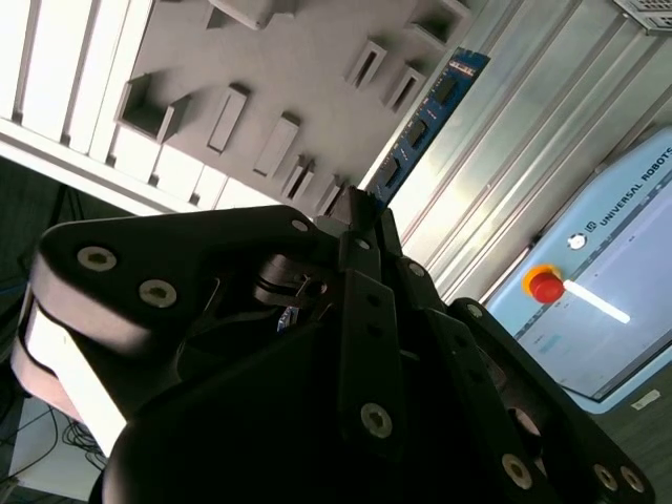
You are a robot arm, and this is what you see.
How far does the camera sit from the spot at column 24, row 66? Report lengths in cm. 33 cm.
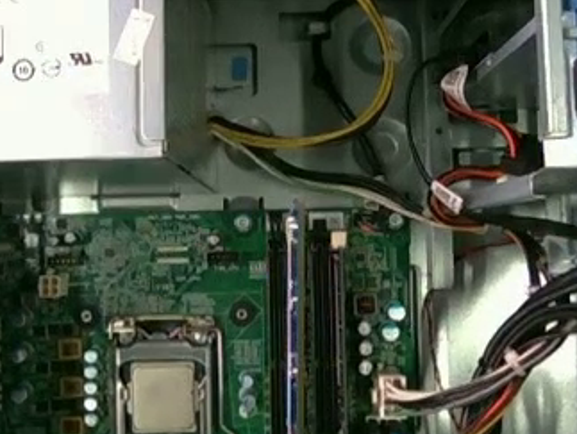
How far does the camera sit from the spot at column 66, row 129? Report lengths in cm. 20 cm.
